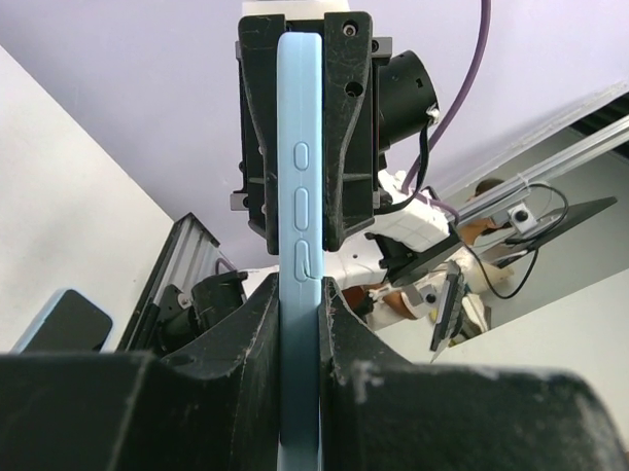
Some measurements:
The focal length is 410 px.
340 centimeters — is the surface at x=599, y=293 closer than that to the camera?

Yep

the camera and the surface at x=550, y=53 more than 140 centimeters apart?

Nope

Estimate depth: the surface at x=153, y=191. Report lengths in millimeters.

About 780 millimeters.

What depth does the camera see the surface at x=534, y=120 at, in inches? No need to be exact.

Depth: 32 inches.

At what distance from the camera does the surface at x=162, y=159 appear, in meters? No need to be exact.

0.75 meters, roughly.

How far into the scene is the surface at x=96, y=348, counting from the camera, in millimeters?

It's about 460 millimeters away.

